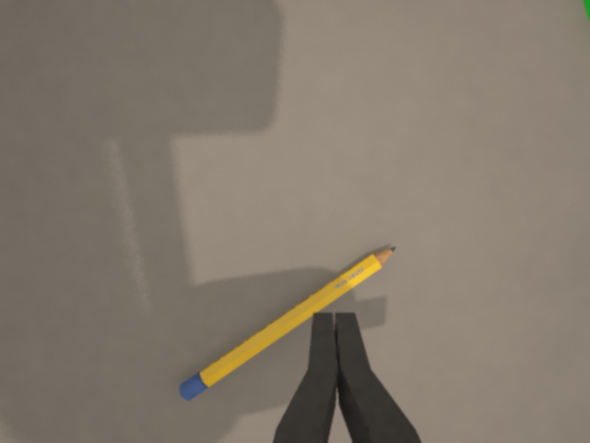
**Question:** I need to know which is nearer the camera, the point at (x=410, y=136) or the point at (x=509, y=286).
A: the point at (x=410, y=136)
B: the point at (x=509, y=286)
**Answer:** A

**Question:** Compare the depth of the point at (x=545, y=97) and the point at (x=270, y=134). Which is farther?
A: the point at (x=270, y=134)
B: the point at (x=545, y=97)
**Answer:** B

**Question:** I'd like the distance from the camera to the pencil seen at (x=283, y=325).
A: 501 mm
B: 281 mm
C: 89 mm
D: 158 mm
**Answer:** D

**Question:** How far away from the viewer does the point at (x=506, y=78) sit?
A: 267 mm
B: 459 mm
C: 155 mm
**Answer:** C

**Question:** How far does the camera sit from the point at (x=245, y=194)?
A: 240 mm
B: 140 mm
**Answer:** B

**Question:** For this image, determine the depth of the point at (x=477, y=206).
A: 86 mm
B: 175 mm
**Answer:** B

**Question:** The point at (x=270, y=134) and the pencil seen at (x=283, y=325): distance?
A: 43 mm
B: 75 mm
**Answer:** B

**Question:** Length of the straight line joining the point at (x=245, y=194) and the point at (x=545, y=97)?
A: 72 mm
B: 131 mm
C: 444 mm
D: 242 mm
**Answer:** B

